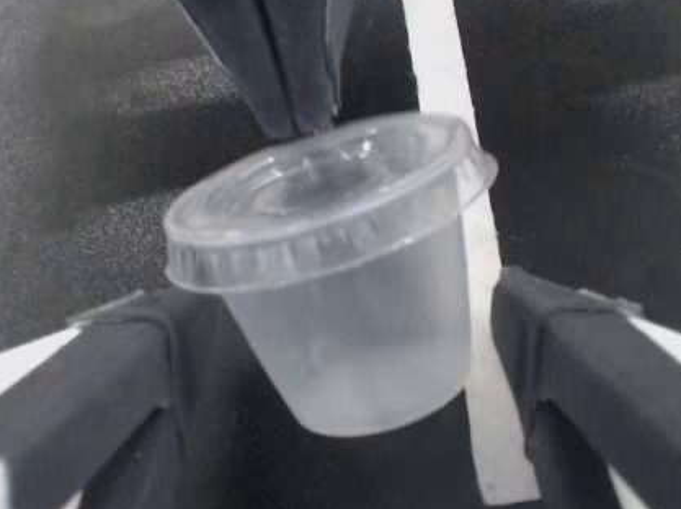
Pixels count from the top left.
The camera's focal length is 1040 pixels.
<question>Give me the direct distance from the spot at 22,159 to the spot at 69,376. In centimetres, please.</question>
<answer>about 11.9 cm</answer>
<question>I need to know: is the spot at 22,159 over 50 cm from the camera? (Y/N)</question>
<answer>N</answer>
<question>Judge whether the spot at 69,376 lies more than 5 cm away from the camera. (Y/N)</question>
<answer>Y</answer>
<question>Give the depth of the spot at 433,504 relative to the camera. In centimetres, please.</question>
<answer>about 14.5 cm</answer>
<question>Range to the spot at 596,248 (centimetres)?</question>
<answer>about 15.7 cm</answer>
